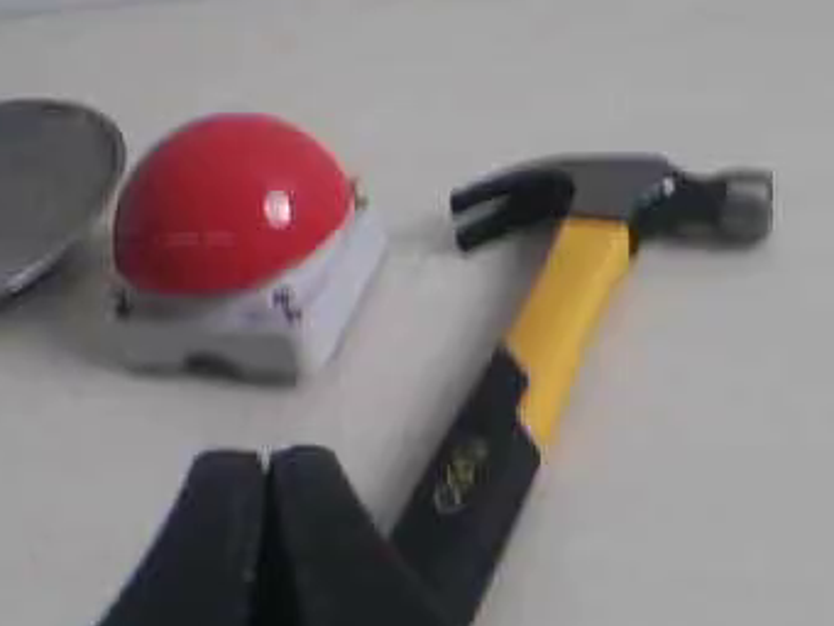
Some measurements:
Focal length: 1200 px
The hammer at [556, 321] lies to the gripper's right.
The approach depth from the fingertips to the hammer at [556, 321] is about 25.3 centimeters.
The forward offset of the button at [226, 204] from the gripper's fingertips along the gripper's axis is 30.4 centimeters.
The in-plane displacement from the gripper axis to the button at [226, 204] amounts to 0.8 centimeters to the left and 7.7 centimeters down.
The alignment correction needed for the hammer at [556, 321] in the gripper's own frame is 10.0 centimeters to the right and 10.0 centimeters down.
